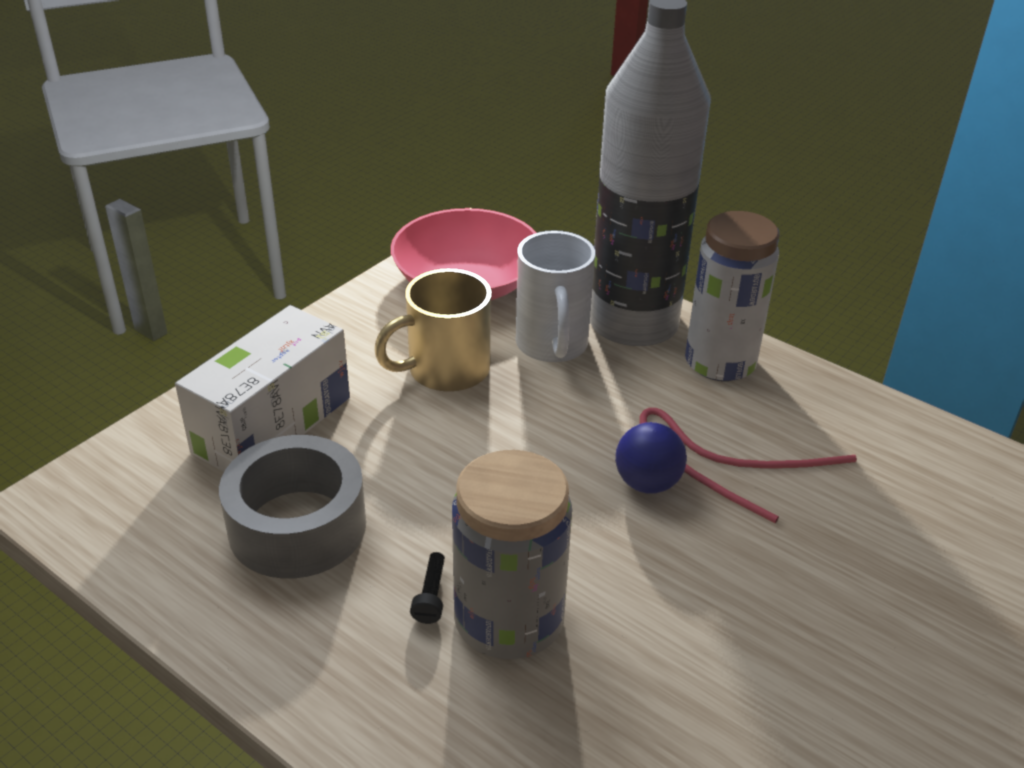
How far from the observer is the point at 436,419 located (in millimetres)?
970

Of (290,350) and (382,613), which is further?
(290,350)

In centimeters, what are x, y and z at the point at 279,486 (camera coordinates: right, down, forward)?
(-18.4, 8.1, 88.8)

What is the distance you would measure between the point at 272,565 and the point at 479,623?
0.170m

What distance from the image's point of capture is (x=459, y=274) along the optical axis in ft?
3.296

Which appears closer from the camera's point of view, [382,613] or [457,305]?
[382,613]

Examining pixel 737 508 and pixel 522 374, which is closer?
pixel 737 508

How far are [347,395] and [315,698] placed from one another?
0.310 metres

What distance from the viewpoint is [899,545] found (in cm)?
86.5

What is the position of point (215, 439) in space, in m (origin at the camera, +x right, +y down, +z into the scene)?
(-0.236, 0.044, 0.893)

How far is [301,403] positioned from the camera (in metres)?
0.931

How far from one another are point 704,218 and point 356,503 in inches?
93.54

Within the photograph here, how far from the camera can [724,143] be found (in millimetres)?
3401

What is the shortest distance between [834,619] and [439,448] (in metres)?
0.342

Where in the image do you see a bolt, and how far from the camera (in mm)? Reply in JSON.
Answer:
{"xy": [429, 598], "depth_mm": 787}

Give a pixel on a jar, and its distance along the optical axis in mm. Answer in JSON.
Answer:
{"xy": [510, 553], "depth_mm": 701}

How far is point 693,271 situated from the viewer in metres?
2.849

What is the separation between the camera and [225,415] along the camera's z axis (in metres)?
0.864

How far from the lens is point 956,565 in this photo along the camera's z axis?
0.850 m
